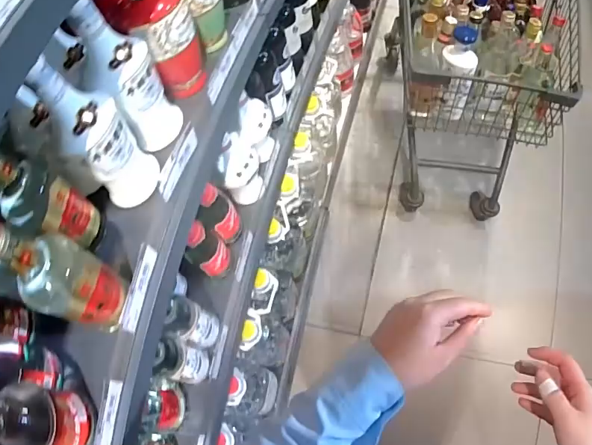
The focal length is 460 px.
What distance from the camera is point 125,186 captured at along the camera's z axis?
23.11 inches

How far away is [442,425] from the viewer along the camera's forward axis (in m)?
1.18

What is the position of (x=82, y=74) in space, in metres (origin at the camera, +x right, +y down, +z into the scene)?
(-0.261, -0.187, 0.497)

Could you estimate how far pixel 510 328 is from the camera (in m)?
1.23

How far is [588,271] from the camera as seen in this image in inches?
49.17

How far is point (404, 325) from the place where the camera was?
1.218ft

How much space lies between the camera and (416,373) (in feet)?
1.18

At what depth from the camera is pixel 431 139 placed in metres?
1.50

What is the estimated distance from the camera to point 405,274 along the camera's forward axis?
1366mm

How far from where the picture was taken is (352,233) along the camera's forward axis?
1.42 metres
